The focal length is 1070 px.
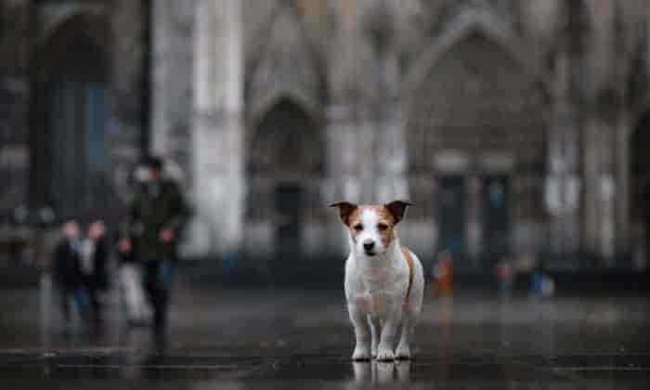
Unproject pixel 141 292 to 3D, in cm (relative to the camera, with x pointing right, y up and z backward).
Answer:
(-246, -130, -1435)

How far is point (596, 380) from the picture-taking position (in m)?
4.99

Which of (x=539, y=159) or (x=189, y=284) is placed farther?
(x=539, y=159)

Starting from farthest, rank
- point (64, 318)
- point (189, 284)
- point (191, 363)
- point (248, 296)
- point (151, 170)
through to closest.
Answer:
point (189, 284), point (248, 296), point (64, 318), point (151, 170), point (191, 363)

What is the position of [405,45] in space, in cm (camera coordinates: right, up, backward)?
(229, 428, -3059)

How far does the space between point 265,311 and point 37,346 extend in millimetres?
7175

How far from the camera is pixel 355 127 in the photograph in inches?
1165

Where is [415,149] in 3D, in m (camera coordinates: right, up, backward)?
(2.67, 1.35, -31.58)

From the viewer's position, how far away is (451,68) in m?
31.7

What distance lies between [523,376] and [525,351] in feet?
6.43

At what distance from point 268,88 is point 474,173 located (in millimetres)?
6573

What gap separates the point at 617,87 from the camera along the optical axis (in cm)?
2881

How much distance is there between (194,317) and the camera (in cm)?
1327

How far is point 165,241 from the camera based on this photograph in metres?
10.5

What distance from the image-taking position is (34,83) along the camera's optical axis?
32688mm

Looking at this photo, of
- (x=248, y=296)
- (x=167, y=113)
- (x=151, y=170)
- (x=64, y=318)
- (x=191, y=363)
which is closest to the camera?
(x=191, y=363)

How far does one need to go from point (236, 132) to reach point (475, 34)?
7.67 metres

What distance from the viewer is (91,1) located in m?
32.8

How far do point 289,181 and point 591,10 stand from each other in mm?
9796

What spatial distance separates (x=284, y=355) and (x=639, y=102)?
24904mm

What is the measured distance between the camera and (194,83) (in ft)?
96.5

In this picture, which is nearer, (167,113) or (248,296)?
(248,296)
